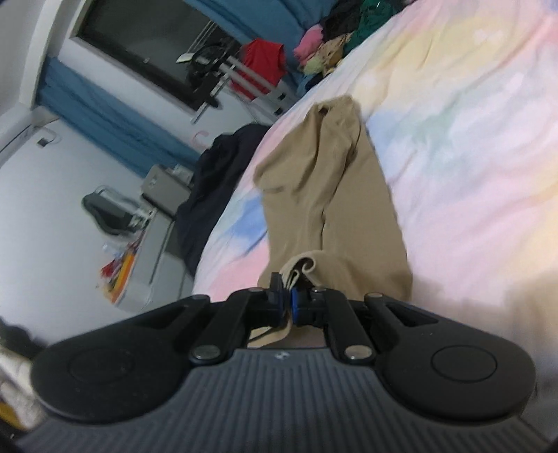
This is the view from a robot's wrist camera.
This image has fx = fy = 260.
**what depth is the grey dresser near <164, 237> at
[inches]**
57.9 inches from the camera.

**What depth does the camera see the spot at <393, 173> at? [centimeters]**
Somewhere near 35.5 centimeters.

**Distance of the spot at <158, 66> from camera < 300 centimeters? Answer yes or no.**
Yes.

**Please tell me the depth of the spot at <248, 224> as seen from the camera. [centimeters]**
Estimated at 58.7 centimeters.

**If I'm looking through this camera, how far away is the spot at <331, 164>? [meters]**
0.421 meters, roughly.

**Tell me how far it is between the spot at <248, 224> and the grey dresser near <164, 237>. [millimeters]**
Close to 1105 millimeters.

